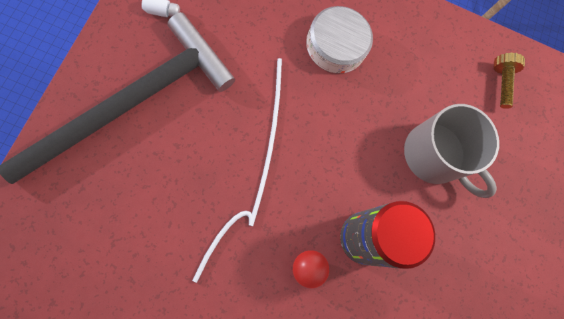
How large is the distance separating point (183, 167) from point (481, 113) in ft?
1.21

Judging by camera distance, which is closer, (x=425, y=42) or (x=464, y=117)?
(x=464, y=117)

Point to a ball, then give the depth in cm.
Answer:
(310,269), 46.2 cm

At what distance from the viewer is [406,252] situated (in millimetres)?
400

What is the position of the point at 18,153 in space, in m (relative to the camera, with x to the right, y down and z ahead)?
(-0.311, -0.007, 0.488)

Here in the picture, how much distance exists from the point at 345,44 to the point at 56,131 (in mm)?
367

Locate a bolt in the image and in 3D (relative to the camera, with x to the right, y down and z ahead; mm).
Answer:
(507,72), at (314, -122, 575)

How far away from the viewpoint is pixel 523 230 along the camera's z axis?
0.55 meters

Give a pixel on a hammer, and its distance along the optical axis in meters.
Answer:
[124, 100], 0.494 meters

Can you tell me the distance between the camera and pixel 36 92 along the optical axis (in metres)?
1.34

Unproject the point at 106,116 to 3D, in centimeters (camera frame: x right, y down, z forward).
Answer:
(-20.8, -5.1, 48.9)

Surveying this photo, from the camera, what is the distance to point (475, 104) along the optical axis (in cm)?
58.5

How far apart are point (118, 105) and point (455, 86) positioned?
452 millimetres

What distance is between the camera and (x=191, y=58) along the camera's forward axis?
0.52m

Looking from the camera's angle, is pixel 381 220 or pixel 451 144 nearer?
pixel 381 220

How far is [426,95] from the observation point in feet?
1.89

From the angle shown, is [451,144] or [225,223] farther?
[451,144]

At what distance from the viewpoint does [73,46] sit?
525 mm

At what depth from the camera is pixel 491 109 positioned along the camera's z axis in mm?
586

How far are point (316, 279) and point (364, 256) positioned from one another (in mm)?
61

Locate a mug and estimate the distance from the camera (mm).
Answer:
(457,145), 562 mm
